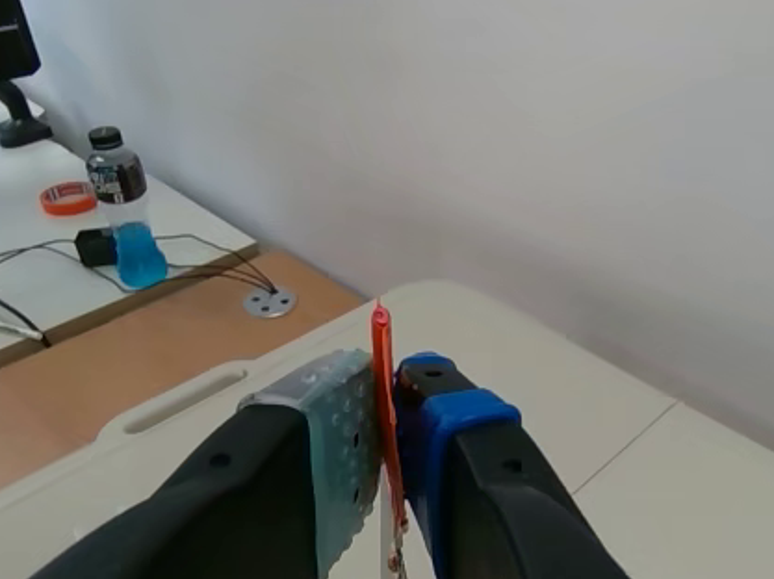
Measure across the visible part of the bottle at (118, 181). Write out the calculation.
True span ≈ 22.7 cm
Edge pixels: (102, 126), (149, 284)
Span in pixels = √((149 − 102)² + (284 − 126)²) = 165 px
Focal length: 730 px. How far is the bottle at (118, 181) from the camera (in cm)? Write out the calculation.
Distance = focal length × true span / span in pixels = 730 × 22.7 / 165 = 100.4 cm
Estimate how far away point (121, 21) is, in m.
1.173
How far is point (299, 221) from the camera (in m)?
1.087
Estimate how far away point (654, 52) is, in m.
0.588
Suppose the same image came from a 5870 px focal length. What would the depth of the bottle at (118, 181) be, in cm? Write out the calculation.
Distance = focal length × true span / span in pixels = 5870 × 22.7 / 165 = 807.6 cm
